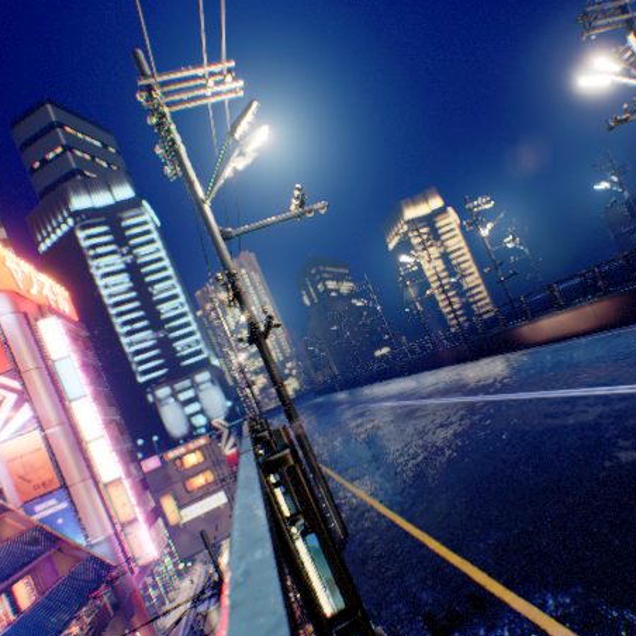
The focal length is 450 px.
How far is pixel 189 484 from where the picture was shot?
58997 mm

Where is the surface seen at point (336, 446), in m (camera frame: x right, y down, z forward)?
(0.86, 5.42, 18.33)

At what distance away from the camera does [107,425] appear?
161 ft

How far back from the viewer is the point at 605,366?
11647 mm

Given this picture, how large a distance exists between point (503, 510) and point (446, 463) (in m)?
3.38

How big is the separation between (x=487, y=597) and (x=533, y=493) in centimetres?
235

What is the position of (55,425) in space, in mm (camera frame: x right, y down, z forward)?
(-19112, 8163, 34817)

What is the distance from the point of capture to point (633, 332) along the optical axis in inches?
570

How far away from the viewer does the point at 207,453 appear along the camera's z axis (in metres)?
59.6

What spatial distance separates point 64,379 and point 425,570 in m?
38.0

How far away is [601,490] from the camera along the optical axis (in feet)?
17.8

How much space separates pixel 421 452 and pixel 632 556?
7556 millimetres

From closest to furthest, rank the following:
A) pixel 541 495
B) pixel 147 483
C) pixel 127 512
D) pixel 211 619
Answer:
pixel 541 495 < pixel 211 619 < pixel 127 512 < pixel 147 483

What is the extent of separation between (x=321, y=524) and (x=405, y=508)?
6.31 m

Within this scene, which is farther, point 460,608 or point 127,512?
point 127,512

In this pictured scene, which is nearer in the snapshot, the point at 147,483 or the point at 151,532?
the point at 151,532

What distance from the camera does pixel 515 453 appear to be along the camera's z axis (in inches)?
321

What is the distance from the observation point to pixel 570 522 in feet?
16.5

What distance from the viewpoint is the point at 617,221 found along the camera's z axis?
146 feet

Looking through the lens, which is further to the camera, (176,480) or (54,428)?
(176,480)

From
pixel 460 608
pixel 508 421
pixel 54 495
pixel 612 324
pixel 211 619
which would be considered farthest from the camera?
pixel 54 495

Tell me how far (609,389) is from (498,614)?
24.3ft

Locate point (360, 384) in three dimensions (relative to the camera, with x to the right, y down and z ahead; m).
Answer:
(5.77, 8.85, 57.14)
